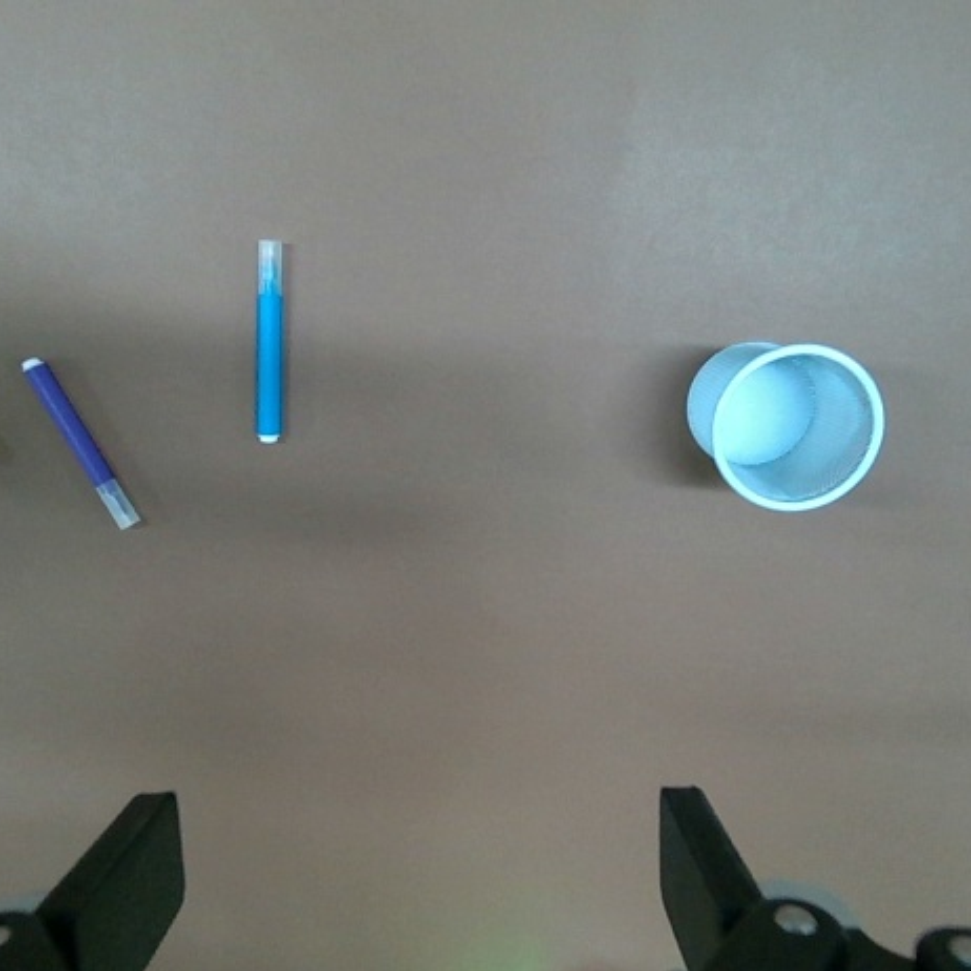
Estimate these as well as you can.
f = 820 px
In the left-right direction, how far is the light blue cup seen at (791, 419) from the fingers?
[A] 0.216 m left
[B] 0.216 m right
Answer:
B
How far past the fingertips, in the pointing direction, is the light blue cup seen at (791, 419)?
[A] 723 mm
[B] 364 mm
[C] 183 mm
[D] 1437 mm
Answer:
B
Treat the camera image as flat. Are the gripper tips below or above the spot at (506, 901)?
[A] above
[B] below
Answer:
A
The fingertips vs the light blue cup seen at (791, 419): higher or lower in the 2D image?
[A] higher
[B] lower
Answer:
B
